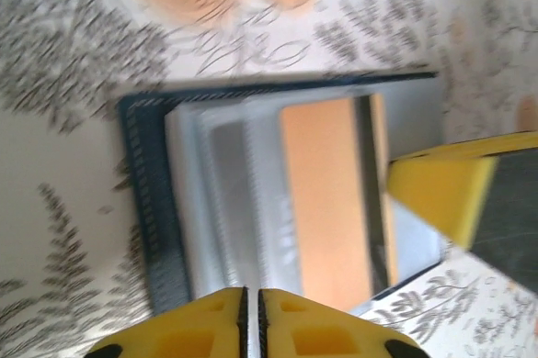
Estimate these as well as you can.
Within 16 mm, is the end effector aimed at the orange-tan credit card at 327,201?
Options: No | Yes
No
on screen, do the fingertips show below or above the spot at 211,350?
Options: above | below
above
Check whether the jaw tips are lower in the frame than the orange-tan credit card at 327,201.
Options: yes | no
yes
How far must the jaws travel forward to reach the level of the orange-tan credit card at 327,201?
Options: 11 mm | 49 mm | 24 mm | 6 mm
49 mm
